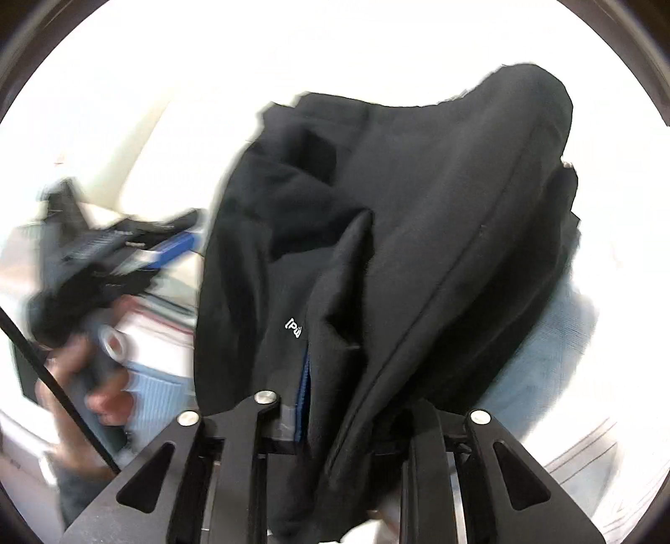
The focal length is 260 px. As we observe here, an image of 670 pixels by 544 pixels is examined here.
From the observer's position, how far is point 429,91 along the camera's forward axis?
0.334 m

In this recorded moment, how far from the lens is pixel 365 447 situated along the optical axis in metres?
0.071

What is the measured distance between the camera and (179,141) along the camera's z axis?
46.3 cm

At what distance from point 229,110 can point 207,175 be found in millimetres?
180

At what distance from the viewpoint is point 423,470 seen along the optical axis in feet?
0.158

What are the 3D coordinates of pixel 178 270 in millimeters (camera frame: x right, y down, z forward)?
(-335, -23, 502)

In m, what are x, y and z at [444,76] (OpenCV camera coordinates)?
(0.209, -0.374, 0.324)

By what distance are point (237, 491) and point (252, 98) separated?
70.5 centimetres

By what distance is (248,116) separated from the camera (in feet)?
1.670

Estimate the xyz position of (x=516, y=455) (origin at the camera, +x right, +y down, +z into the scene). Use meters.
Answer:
(0.052, 0.048, 0.044)

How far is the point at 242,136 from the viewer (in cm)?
51.1

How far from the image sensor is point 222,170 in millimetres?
508

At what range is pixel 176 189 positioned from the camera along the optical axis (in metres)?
0.475

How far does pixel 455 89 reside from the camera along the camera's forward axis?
0.312 m
